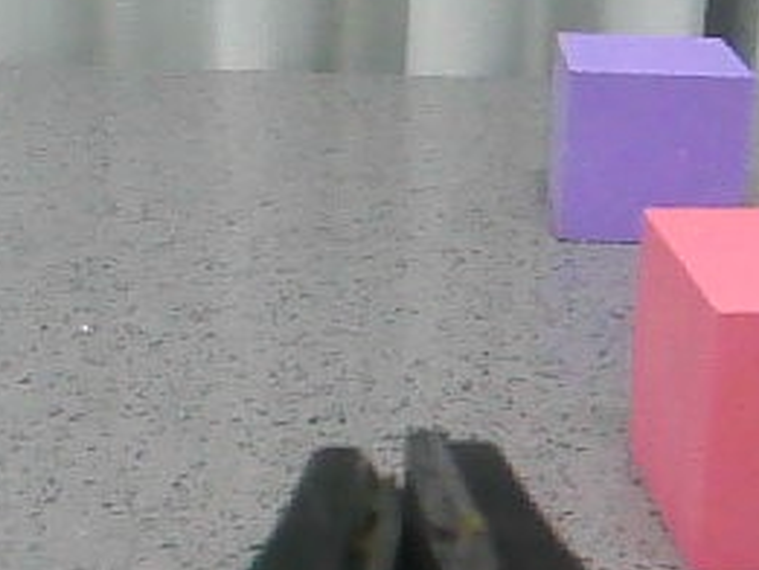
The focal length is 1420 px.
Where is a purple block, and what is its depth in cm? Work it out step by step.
Position in the image: (649, 111)
Edges: (554, 135), (749, 142)
Size in the image = √((749 - 554)² + (142 - 135)²) = 195 px
Actual size ≈ 6.4 cm
Depth = focal length · actual size / size in the image = 1420 · 6.4 / 195 = 46.6 cm
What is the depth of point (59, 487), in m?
0.32
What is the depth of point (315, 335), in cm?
40.6
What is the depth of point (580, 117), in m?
0.47
